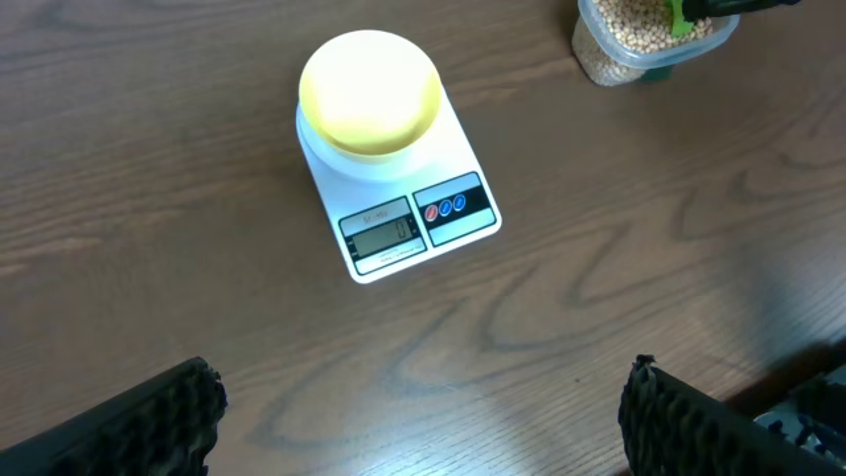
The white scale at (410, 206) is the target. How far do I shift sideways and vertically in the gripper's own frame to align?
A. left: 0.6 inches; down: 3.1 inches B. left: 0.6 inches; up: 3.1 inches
A
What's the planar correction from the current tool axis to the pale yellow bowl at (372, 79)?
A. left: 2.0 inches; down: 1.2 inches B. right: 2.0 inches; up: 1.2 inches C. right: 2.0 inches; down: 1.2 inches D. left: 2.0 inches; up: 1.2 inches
D
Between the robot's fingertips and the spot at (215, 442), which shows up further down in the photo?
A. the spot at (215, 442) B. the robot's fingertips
A
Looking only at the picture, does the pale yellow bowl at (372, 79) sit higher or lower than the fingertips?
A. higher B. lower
A
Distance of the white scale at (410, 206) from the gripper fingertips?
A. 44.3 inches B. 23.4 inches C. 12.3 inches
C
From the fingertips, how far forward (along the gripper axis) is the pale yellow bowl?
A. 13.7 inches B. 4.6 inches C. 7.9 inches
A
